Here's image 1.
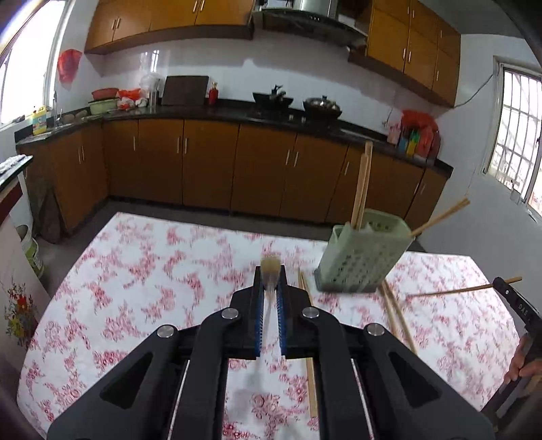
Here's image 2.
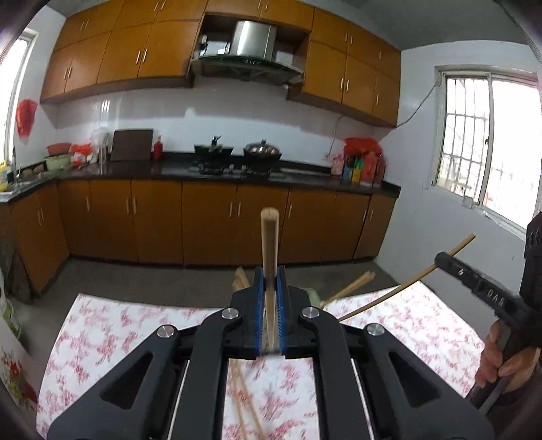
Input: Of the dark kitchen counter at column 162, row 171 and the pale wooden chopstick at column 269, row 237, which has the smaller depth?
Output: The pale wooden chopstick
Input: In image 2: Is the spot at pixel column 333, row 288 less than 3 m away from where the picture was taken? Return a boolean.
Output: True
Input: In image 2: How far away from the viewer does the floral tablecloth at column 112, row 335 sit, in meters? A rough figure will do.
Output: 0.3 m
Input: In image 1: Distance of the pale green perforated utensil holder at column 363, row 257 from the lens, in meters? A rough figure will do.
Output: 0.3 m
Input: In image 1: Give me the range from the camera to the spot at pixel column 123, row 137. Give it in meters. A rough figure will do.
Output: 1.2 m
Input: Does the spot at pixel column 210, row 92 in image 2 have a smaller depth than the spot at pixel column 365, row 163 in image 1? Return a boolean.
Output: False
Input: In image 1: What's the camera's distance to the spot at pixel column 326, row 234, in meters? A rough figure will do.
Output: 1.6 m
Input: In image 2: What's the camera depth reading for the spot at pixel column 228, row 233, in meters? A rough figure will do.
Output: 1.5 m
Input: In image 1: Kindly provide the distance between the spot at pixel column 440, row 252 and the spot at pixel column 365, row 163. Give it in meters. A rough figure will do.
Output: 2.1 m
